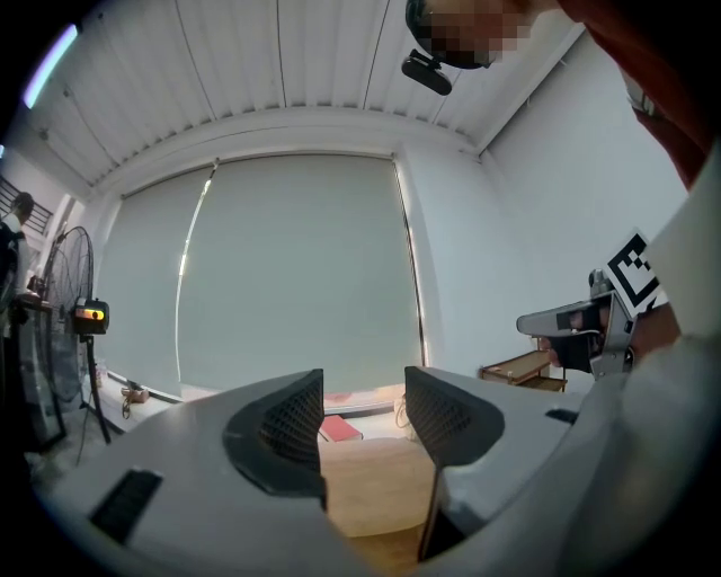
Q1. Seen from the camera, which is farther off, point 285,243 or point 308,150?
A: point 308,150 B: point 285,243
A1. A

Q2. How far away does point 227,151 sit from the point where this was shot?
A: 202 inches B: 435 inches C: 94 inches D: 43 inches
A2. D

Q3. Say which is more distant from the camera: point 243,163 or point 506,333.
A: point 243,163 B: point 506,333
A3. A

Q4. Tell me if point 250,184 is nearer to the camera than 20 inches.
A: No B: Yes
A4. A

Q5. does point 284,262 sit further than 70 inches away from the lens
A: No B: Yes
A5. A

